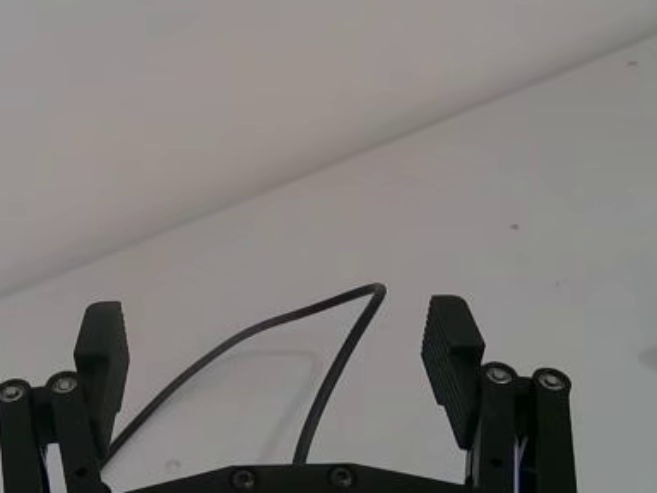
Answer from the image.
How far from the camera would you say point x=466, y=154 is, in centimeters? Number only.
50.9

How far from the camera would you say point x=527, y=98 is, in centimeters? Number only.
55.9

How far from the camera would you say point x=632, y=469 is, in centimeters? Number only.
29.7

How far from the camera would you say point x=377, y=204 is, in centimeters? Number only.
47.4

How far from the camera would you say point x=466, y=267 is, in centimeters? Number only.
41.0

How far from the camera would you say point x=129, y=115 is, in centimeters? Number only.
42.8

